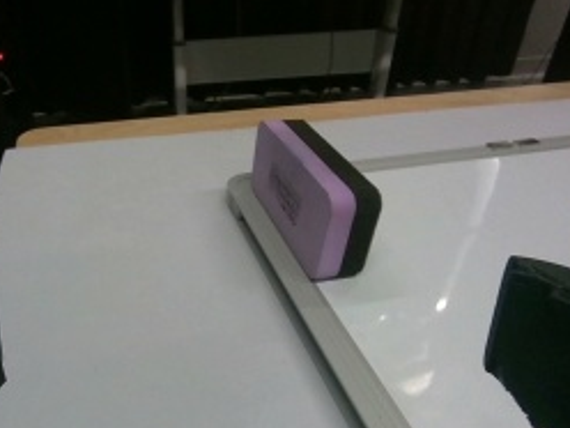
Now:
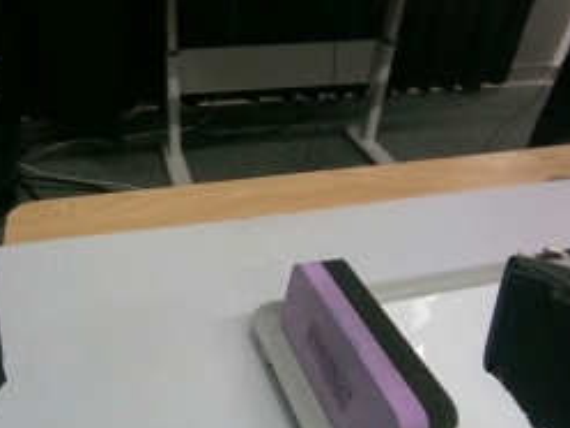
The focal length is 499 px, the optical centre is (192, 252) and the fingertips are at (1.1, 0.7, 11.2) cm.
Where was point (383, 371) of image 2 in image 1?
[321, 173]
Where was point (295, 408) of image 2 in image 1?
[263, 246]
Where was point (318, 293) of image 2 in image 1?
[275, 134]
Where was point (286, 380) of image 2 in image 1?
[255, 226]
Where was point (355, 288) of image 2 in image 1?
[308, 133]
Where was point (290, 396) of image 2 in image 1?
[259, 238]
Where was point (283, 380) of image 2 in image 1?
[253, 227]
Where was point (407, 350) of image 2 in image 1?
[343, 162]
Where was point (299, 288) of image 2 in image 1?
[263, 141]
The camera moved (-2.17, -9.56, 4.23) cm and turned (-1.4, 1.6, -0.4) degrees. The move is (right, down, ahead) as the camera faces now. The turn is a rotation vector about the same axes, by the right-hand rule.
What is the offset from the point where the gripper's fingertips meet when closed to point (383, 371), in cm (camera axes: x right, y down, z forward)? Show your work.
Match in image 1: (321, 173)
Lens distortion: small
With the camera's turn undone = (321, 173) rotated by (1.4, -1.6, 0.4) degrees = (307, 162)
Parallax in y = 162 - 371 = -209 px
Pixels from centre = 162 - 252 = -90 px
Depth = (focal length · move down - pixels from centre · move ahead) / parallax = (499 · (-9.56) - (-90) · 4.23) / (-209) = (-4770.44 - (-380.7)) / (-209) = -4389.74 / (-209) = 21.0 cm
Right of the camera = (x - centre x) · depth / focal length = (383 - 192) · 21.0 / 499 = 8.0 cm
Down from the camera = (y - centre y) · depth / focal length = (371 - 252) · 21.0 / 499 = 5.0 cm
Offset = (right, down, depth) - fingertips = (8.0, 5.0, 21.0) - (1.1, 0.7, 11.2) = (6.9, 4.3, 9.8) cm
Between the fingers? no
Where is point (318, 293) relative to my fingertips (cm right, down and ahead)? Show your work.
Match in image 1: (275, 134)
Lens distortion: small
With the camera's turn undone = (275, 134) rotated by (1.4, -1.6, 0.4) degrees = (262, 122)
Parallax in y = 122 - 293 = -171 px
Pixels from centre = 122 - 252 = -130 px
Depth = (focal length · move down - pixels from centre · move ahead) / parallax = (499 · (-9.56) - (-130) · 4.23) / (-171) = (-4770.44 - (-549.9)) / (-171) = -4220.54 / (-171) = 24.7 cm
Right of the camera = (x - centre x) · depth / focal length = (318 - 192) · 24.7 / 499 = 6.2 cm
Down from the camera = (y - centre y) · depth / focal length = (293 - 252) · 24.7 / 499 = 2.0 cm
Offset = (right, down, depth) - fingertips = (6.2, 2.0, 24.7) - (1.1, 0.7, 11.2) = (5.1, 1.3, 13.5) cm
Between the fingers? no
